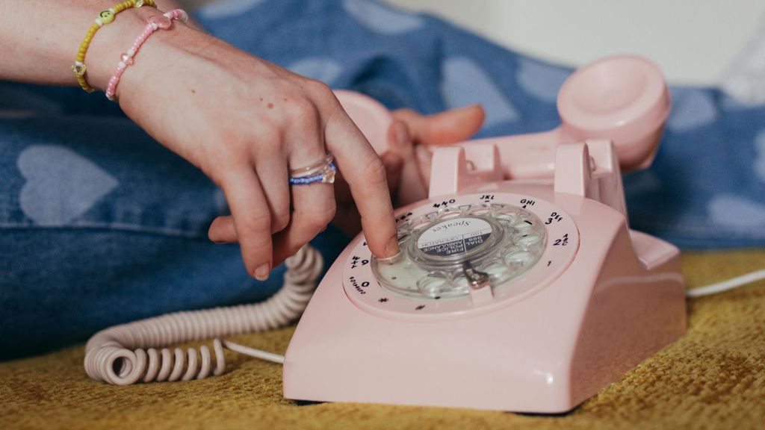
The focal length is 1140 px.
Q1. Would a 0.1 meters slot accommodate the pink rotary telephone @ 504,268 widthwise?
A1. no

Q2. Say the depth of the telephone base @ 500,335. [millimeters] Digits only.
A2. 531

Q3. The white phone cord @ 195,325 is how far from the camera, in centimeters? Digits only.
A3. 73.5

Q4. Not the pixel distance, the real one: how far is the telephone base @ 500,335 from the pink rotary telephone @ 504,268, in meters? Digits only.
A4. 0.057

